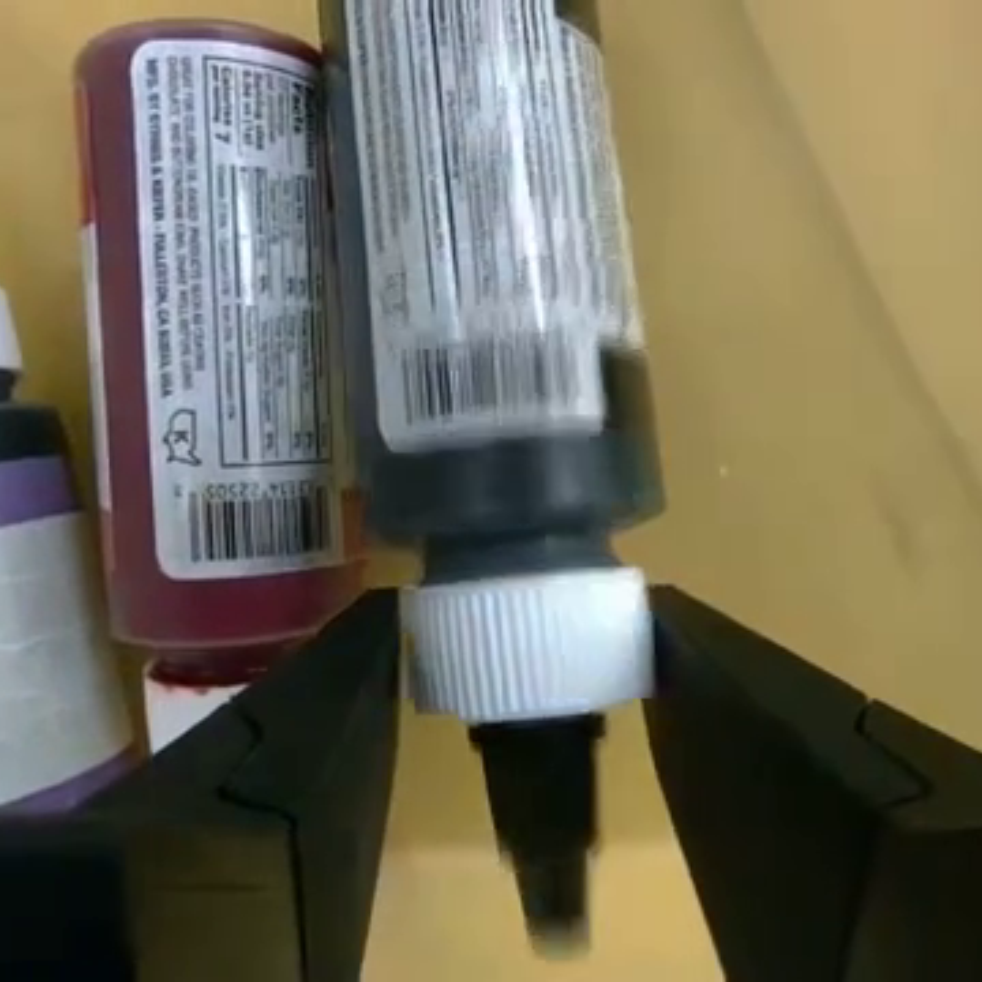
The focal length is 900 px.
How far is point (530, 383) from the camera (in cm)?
9.1
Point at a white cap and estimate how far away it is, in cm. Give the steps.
Location: (527, 642)
Edges: (412, 660), (651, 633)
Size in pixels = sqrt((651 - 412)^2 + (660 - 633)^2) = 241 px
Actual size ≈ 2.5 cm
Depth = focal length * actual size / size in pixels = 900 * 2.5 / 241 = 9.3 cm
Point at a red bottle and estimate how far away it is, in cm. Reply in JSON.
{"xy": [230, 530], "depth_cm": 10.3}
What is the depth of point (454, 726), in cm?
14.3
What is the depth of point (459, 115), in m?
0.093
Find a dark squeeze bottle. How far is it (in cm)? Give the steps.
Location: (492, 304)
Edges: (360, 485), (655, 448)
Size in pixels = sqrt((655 - 360)^2 + (485 - 448)^2) = 297 px
Actual size ≈ 3.2 cm
Depth = focal length * actual size / size in pixels = 900 * 3.2 / 297 = 9.7 cm
